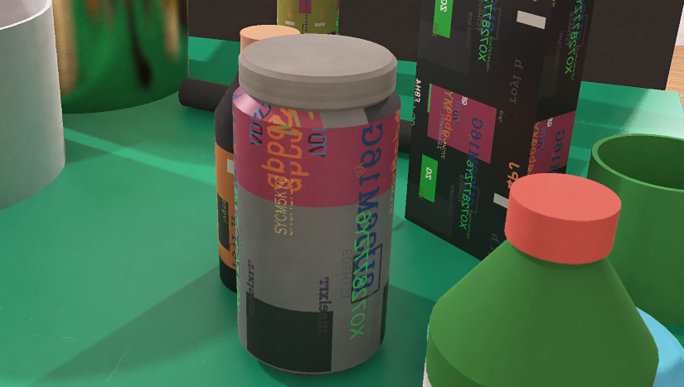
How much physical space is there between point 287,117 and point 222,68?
50.3 cm

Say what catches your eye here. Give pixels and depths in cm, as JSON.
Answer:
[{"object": "jar", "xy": [314, 199], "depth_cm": 34.3}]

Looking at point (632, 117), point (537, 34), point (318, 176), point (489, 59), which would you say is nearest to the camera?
point (318, 176)

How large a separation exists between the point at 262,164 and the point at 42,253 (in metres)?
0.205

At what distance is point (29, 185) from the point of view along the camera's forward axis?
0.546m

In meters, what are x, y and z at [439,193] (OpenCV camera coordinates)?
(0.060, 0.000, 0.507)

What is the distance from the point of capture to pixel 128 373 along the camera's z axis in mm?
388

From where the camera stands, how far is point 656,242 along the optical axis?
0.421 meters

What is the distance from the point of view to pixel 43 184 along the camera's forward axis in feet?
1.838

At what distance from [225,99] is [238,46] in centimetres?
48.4

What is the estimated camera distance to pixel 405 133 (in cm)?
62.3

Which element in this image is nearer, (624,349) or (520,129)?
(624,349)

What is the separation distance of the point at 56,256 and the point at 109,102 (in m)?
0.244

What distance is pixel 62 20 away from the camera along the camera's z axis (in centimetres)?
65.3

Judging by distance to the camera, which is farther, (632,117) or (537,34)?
(632,117)

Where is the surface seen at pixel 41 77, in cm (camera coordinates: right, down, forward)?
(-19.6, -7.6, 53.9)

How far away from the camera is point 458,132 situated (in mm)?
480

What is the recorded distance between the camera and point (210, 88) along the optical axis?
689mm
